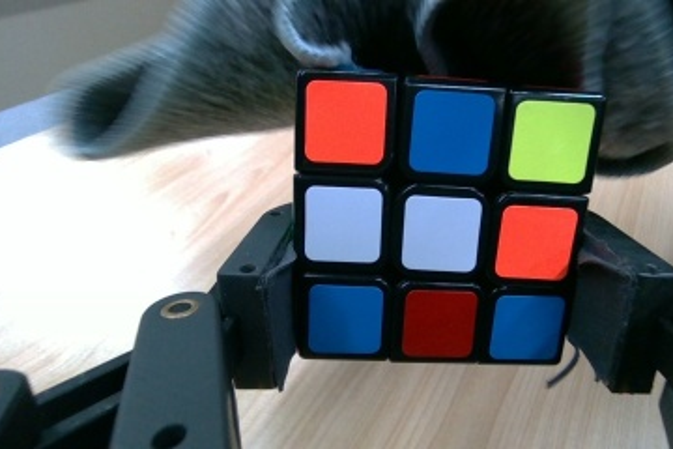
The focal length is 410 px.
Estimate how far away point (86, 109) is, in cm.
11.4
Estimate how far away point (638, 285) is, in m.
0.069
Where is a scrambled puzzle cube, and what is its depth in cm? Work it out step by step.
Position in the image: (443, 163)
Edges: (294, 213), (580, 224)
Size in the image = sqrt((580 - 294)^2 + (224 - 213)^2) = 286 px
Real size: about 5.9 cm
Depth = focal length * real size / size in the image = 410 * 5.9 / 286 = 8.5 cm
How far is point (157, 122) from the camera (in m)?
0.109
